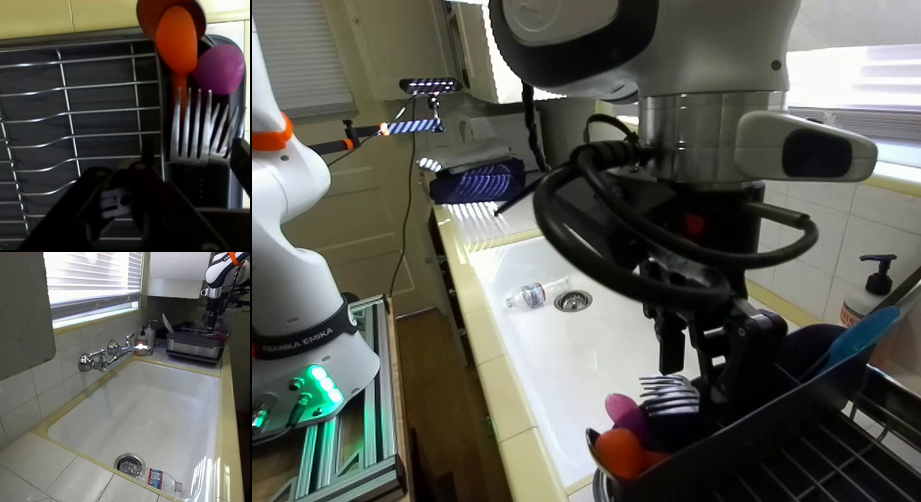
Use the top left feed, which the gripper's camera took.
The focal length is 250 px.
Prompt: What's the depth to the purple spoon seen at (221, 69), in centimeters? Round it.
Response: 17 cm.

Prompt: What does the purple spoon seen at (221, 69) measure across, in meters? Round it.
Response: 0.03 m.

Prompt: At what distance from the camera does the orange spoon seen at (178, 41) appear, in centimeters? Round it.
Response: 16 cm.

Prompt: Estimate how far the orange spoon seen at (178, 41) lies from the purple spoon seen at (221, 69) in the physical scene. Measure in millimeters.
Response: 34 mm.

